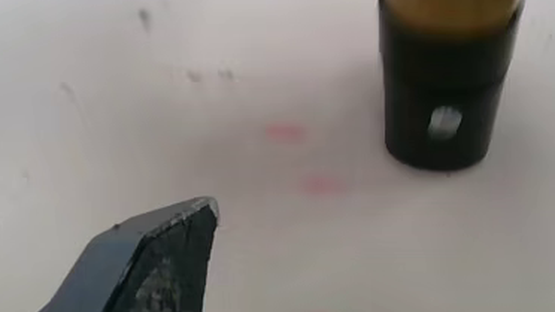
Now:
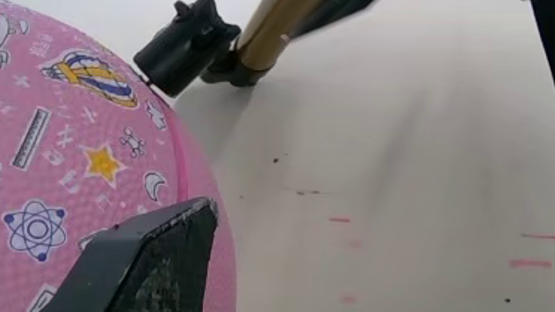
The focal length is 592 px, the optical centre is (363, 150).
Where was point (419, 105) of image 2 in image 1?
out of view
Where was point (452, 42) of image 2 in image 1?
out of view
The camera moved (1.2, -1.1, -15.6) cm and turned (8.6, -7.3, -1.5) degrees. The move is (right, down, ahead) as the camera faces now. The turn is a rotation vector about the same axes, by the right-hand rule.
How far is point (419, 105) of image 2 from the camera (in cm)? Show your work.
Match in image 1: out of view, so can't triangulate
Depth ≈ 40.1 cm
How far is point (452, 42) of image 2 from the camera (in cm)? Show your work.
Match in image 1: out of view, so can't triangulate
Depth ≈ 47.9 cm
